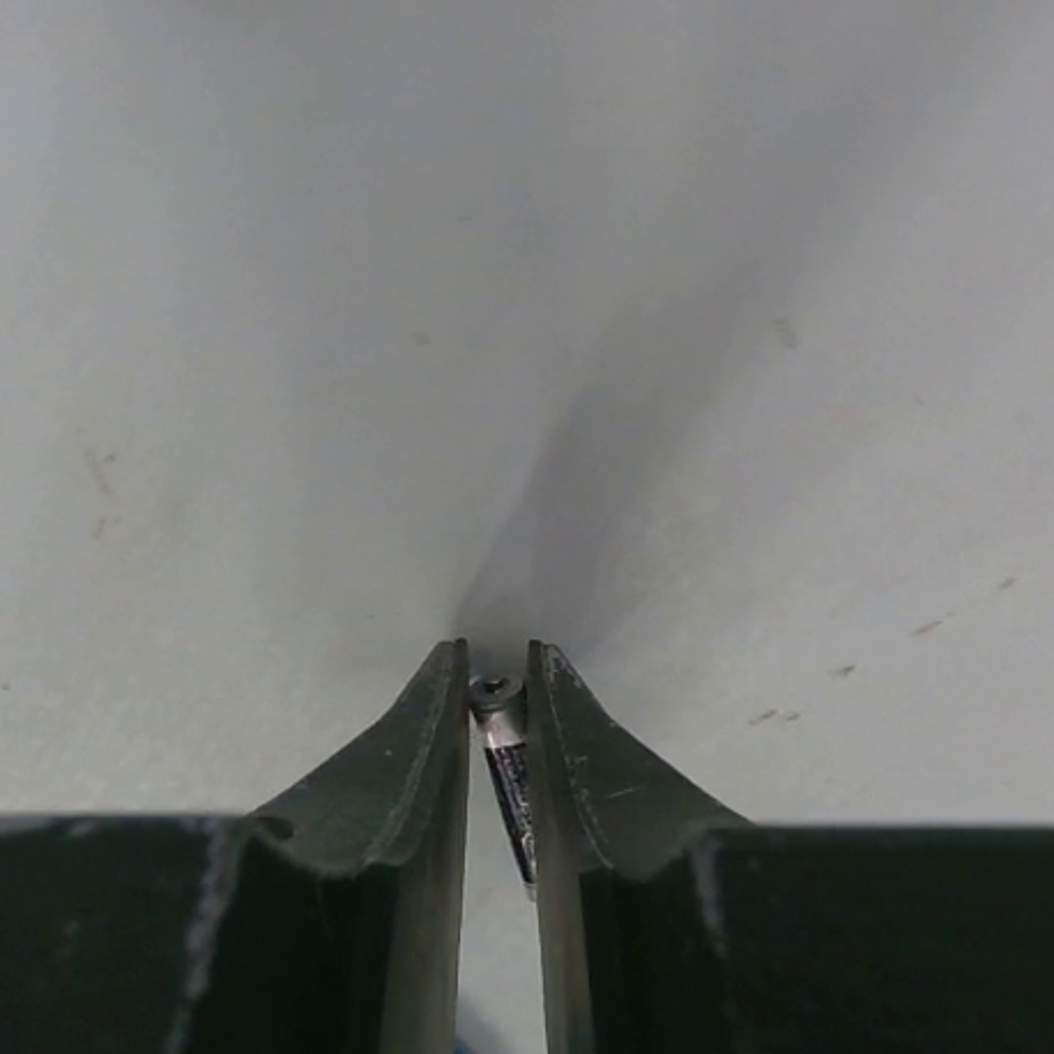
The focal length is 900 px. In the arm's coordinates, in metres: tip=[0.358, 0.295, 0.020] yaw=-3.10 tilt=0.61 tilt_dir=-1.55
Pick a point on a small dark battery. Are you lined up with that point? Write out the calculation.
Small dark battery: at (498, 696)
Where the gripper would land if lowered vertically: (497, 652)
Error right in the image ≈ 0.000 m
Error up in the image ≈ -0.006 m
Image right, in the arm's axes = (cos(yaw), sin(yaw)) = (cos(-3.10), sin(-3.10)) = (-0.999, -0.042)
Image up, in the arm's axes = (-sin(yaw), cos(yaw)) = (0.042, -0.999)
Move = error right * image right + error up * image up = 0.000 * (-0.999, -0.042) + (-0.006) * (0.042, -0.999) = (0.000, 0.006) m
New position = tip + move = (0.358, 0.295) + (0.000, 0.006) = (0.358, 0.301) m
Distance to move = sqrt(0.000^2 + 0.006^2) = 0.006 m
Lined up (within 0.02 m)? 0.006 < 0.02, so yes
